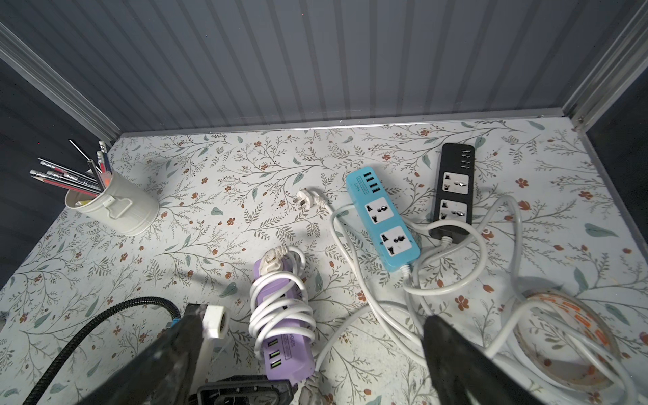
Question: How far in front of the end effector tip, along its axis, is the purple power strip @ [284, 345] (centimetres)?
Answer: roughly 10.2 cm

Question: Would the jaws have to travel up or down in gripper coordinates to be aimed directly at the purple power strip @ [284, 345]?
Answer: down

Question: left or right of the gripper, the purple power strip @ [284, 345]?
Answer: left

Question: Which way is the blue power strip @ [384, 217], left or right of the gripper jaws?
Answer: right

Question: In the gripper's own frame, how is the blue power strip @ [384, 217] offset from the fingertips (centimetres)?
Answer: right: 10.4 cm; down: 9.0 cm; forward: 23.6 cm

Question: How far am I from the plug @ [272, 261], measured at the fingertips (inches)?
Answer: roughly 9.2 in

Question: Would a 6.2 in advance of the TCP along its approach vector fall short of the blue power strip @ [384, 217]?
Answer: yes

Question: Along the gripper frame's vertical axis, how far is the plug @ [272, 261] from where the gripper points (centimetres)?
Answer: down: 12.7 cm

